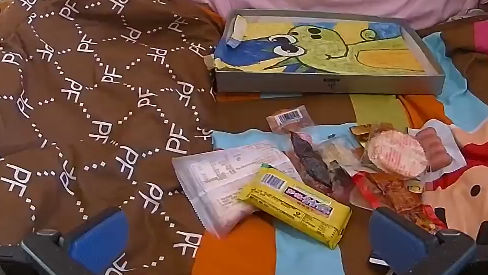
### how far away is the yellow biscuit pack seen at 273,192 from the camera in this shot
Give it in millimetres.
373 millimetres

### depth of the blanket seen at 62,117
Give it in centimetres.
42.0 centimetres

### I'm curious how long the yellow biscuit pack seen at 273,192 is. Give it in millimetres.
107 millimetres

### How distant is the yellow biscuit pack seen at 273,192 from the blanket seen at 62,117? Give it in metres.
0.269 metres

